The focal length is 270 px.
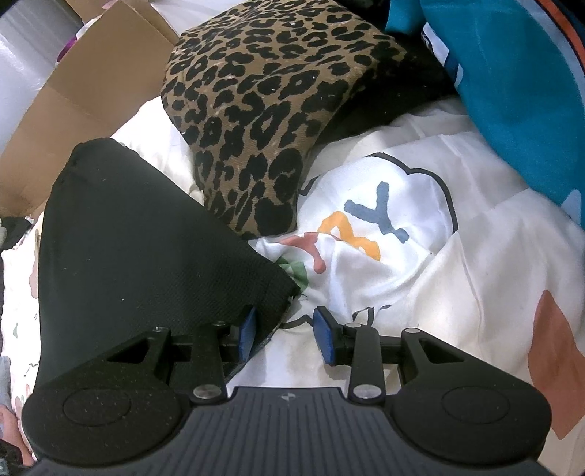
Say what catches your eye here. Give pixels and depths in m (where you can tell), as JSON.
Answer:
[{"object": "leopard-print cushion", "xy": [263, 109], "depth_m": 0.159}, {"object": "black garment", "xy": [139, 234], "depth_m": 0.214}, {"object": "teal cloth", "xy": [511, 91]}, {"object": "white printed sheet", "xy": [420, 278], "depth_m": 0.122}, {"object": "cardboard box", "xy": [73, 109], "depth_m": 0.349}]

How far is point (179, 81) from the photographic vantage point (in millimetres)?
186

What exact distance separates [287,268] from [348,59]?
135 millimetres

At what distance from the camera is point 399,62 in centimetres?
12.9

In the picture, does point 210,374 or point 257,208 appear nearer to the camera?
point 210,374

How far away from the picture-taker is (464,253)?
11.2cm

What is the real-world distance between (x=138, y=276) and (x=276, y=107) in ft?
0.549

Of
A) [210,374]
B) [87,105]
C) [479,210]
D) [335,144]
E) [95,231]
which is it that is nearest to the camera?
[210,374]

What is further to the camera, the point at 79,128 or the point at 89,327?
the point at 79,128

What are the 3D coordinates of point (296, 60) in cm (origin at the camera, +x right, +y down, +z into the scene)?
(0.7, -13.5, 16.2)

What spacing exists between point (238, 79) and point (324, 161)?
0.089 m

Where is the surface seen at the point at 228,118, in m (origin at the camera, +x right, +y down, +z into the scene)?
(-0.041, -0.091, 0.172)

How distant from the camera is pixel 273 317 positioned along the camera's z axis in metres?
0.145

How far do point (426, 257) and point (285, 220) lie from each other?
83 millimetres

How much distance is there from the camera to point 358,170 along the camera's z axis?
162mm

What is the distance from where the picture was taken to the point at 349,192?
160 millimetres

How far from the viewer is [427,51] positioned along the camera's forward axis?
14.7 cm

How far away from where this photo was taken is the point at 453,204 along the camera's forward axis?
13.9 cm
